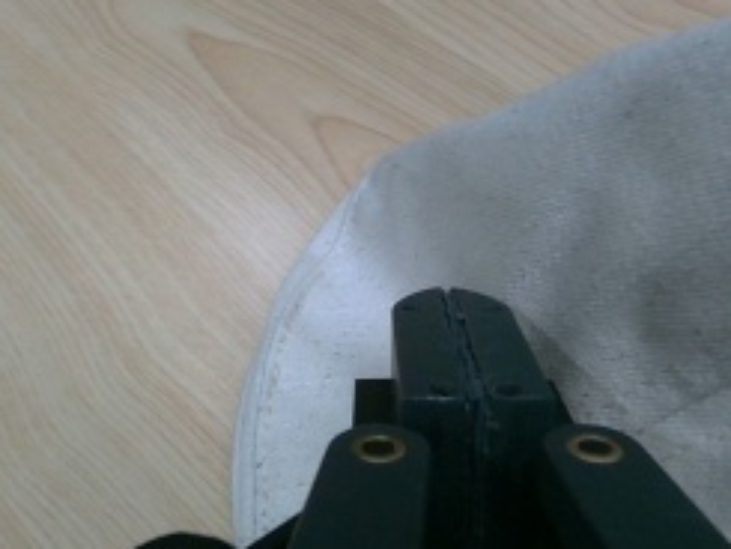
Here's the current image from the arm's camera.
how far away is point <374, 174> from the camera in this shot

roughly 17.0 centimetres

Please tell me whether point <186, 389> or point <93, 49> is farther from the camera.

point <93, 49>

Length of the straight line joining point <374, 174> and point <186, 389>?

roughly 7.1 centimetres

